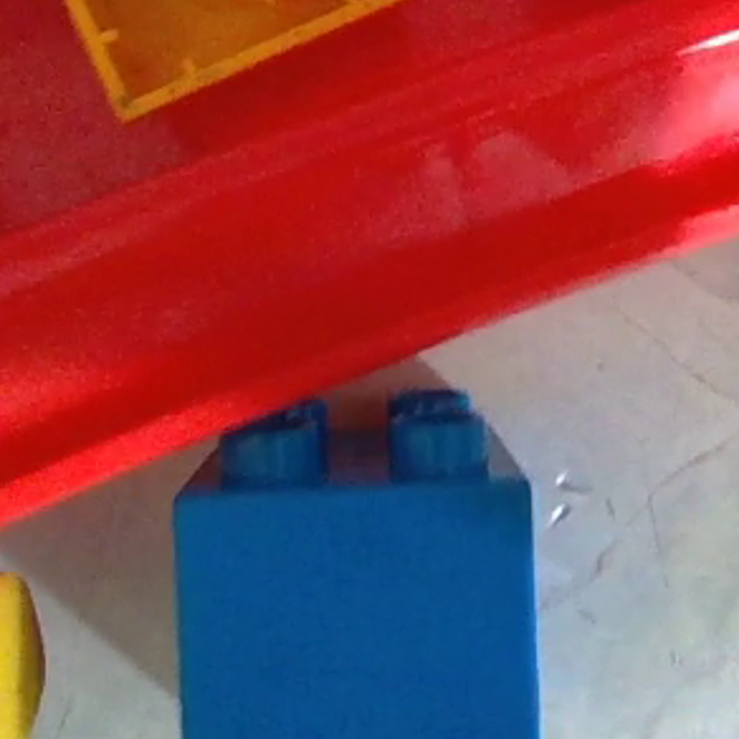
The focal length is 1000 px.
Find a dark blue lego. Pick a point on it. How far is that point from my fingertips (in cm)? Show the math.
Where the fingertips would meet: at (449, 627), depth ≈ 9.3 cm
Dark blue lego: at (358, 570), depth ≈ 8.7 cm
Ahead = object depth - fingertip depth = 8.7 - 9.3 = -0.6 cm
Right of the fingertips ≈ -0.8 cm
Down from the fingertips ≈ -0.7 cm
Distance = √(ahead² + right² + down²) = √((-0.6)² + (-0.8)² + (-0.7)²) = 1.2 cm
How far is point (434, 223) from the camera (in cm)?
8.0
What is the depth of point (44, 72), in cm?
11.2
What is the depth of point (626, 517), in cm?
12.1
